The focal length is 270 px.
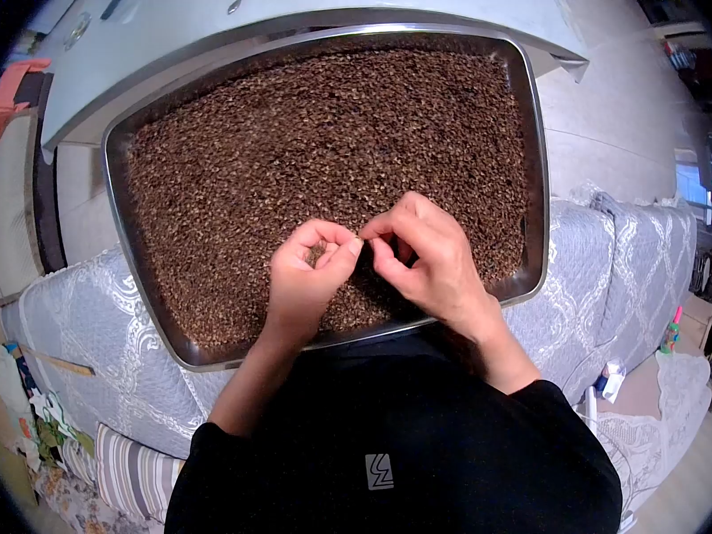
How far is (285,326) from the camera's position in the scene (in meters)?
0.237

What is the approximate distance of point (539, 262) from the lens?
34.4cm

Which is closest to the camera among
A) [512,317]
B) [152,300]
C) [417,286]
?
[417,286]

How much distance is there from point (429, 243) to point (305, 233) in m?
0.115

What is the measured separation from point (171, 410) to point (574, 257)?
0.978m

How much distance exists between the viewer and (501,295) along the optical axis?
1.289 feet

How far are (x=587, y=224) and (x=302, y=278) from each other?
0.623 metres

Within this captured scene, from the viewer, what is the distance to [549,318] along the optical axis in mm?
486

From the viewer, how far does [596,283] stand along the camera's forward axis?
18.49 inches

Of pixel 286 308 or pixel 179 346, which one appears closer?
pixel 286 308

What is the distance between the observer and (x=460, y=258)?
0.213 m

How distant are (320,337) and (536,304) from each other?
441 mm

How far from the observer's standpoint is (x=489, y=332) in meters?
0.237

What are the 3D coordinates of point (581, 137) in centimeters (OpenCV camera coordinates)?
(94.6, -56.1, 76.4)

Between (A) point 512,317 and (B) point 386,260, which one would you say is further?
(A) point 512,317

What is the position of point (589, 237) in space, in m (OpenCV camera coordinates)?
(0.524, -0.072, 0.449)

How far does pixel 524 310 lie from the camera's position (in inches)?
19.06

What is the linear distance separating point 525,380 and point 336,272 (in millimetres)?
280

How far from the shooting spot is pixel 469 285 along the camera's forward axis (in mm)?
222

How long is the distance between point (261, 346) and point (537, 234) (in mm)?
390

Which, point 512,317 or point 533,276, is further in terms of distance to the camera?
point 512,317

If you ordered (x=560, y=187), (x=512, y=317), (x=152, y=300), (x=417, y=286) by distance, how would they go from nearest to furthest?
(x=417, y=286) → (x=152, y=300) → (x=512, y=317) → (x=560, y=187)

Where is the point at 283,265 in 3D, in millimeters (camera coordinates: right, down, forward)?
(-66, -1, 244)
